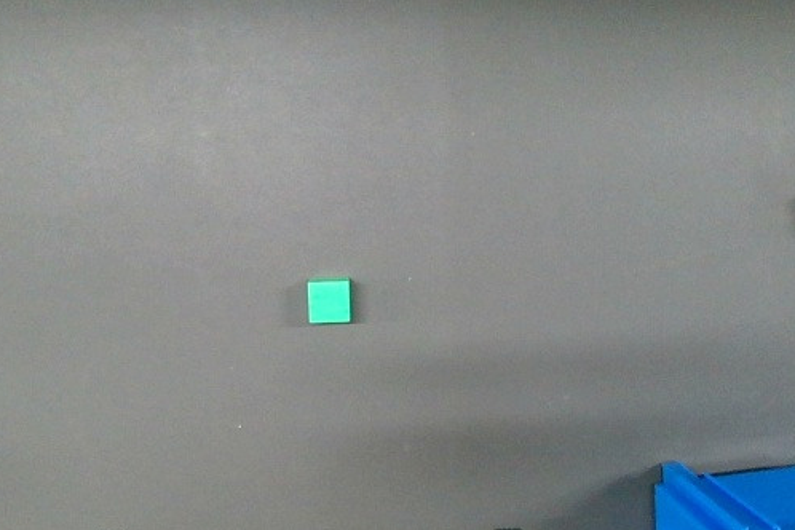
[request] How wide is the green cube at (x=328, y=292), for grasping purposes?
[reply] 3.6 cm
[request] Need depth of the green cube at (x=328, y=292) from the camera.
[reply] 53.1 cm
